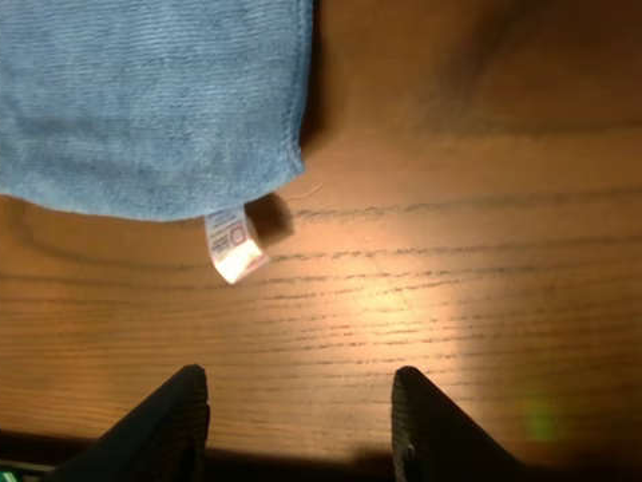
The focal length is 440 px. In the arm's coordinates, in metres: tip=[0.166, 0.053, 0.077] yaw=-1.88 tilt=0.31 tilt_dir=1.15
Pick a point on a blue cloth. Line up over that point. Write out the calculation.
Blue cloth: at (109, 107)
Going straight down, the gripper lands at: (368, 240)
Error right in the picture ≈ -0.121 m
Error up in the picture ≈ 0.049 m
Picture right, in the arm's axes = (cos(yaw), sin(yaw)) = (cos(-1.88), sin(-1.88)) = (-0.304, -0.953)
Picture up, in the arm's axes = (-sin(yaw), cos(yaw)) = (0.953, -0.304)
Move = error right × picture right + error up × picture up = -0.121 × (-0.304, -0.953) + 0.049 × (0.953, -0.304) = (0.083, 0.100) m
Target = tip + move = (0.166, 0.053) + (0.083, 0.100) = (0.249, 0.153) m
Distance to move = √(0.083² + 0.100²) = 0.130 m
Already lined up (within 0.02 m)? 0.130 ≥ 0.02, so no
